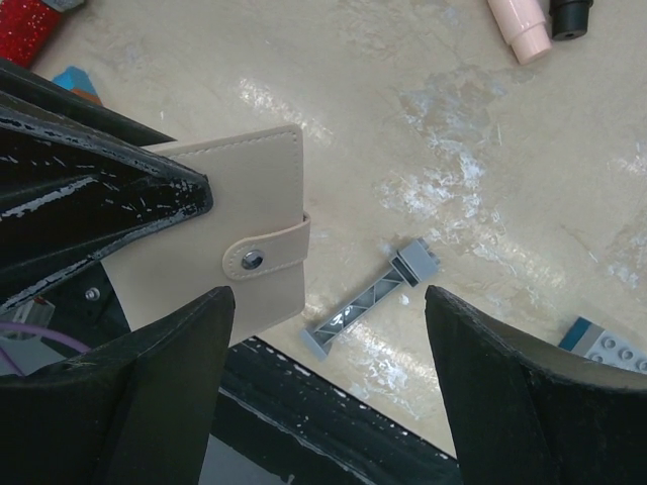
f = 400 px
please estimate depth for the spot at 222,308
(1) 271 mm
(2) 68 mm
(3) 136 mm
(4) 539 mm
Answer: (3)
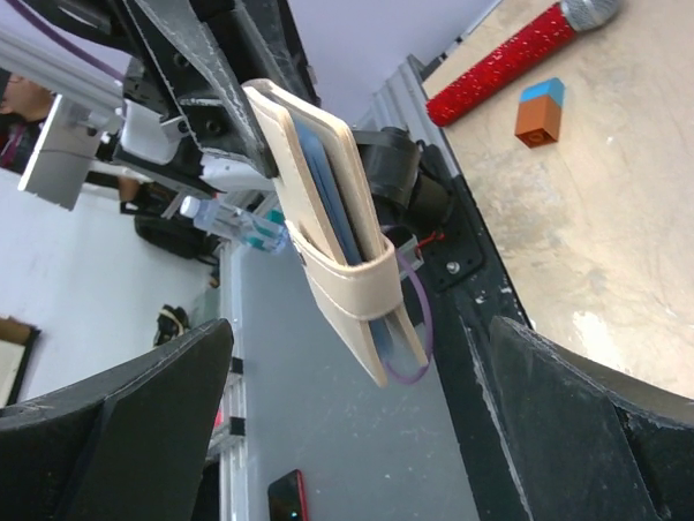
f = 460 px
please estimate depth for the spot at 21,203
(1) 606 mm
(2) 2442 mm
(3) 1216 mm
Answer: (2)
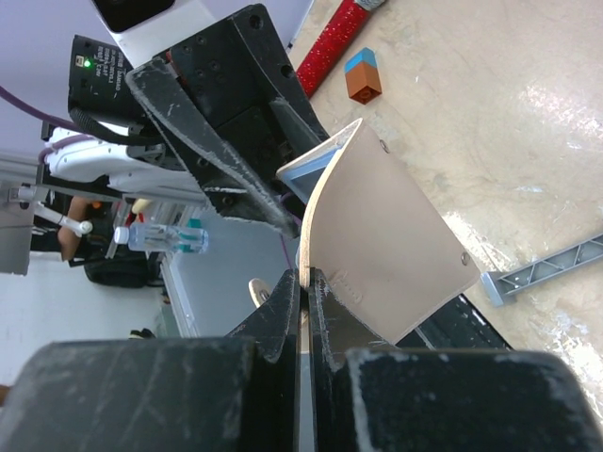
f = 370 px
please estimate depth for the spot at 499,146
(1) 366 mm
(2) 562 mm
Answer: (1)
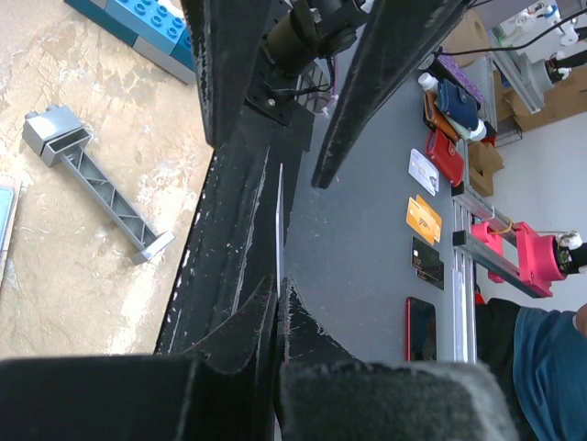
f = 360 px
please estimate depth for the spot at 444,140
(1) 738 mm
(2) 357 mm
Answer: (1)
